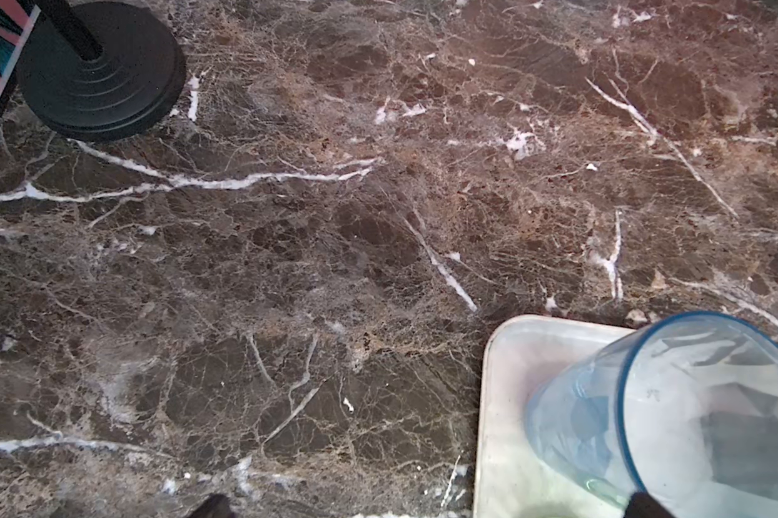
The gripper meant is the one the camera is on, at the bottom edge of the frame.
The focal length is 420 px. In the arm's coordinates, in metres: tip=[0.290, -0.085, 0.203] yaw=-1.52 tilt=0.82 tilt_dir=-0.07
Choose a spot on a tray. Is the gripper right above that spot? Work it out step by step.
Tray: at (521, 493)
Going straight down, the gripper lands at: (389, 466)
Error right in the image ~ 0.085 m
Error up in the image ~ -0.016 m
Image right, in the arm's axes = (cos(yaw), sin(yaw)) = (cos(-1.52), sin(-1.52)) = (0.051, -0.999)
Image up, in the arm's axes = (-sin(yaw), cos(yaw)) = (0.999, 0.051)
Move = error right * image right + error up * image up = 0.085 * (0.051, -0.999) + (-0.016) * (0.999, 0.051) = (-0.012, -0.086) m
Goal = tip + move = (0.290, -0.085) + (-0.012, -0.086) = (0.278, -0.171) m
Distance to move = sqrt((-0.012)**2 + (-0.086)**2) = 0.087 m
Lined up (within 0.02 m)? 0.087 >= 0.02, so no
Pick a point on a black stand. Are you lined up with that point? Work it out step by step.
Black stand: at (101, 68)
Going straight down, the gripper lands at: (389, 466)
Error right in the image ~ -0.218 m
Error up in the image ~ 0.256 m
Image right, in the arm's axes = (cos(yaw), sin(yaw)) = (cos(-1.52), sin(-1.52)) = (0.051, -0.999)
Image up, in the arm's axes = (-sin(yaw), cos(yaw)) = (0.999, 0.051)
Move = error right * image right + error up * image up = -0.218 * (0.051, -0.999) + 0.256 * (0.999, 0.051) = (0.245, 0.231) m
Goal = tip + move = (0.290, -0.085) + (0.245, 0.231) = (0.535, 0.146) m
Distance to move = sqrt(0.245**2 + 0.231**2) = 0.337 m
Lined up (within 0.02 m)? 0.337 >= 0.02, so no
